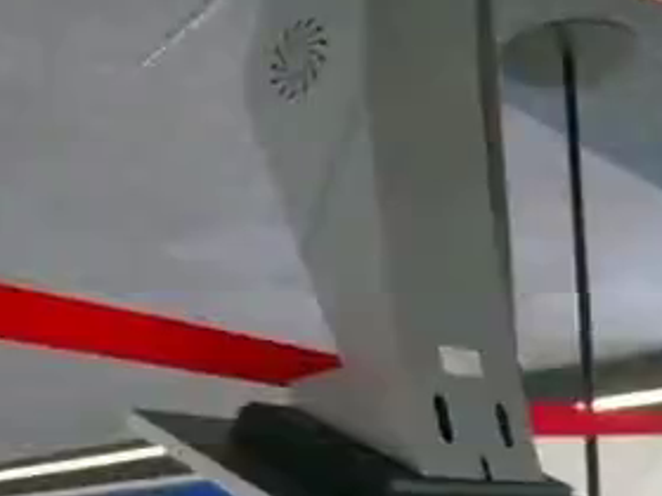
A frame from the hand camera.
### Camera-to-point x=17, y=308 range? Measure in m. Digits only.
0.910

### Point x=303, y=74 — depth? Measure in m. Digits only.
1.134

### Need depth of point x=320, y=397 from the camera. Measure in m. Digits only.
1.028

### How far are point x=381, y=360 and point x=495, y=294 from each other? Measure in m. Digits only.
0.201

